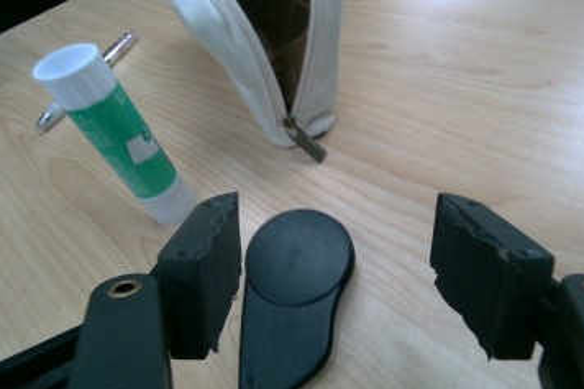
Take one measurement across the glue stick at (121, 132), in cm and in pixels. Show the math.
True size ≈ 2.3 cm
Endpoints: (99, 151), (140, 116)
Size in pixels = √((140 - 99)² + (151 - 116)²) = 54 px
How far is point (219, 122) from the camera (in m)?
0.254
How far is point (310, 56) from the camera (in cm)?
18.1
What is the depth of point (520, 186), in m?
0.178
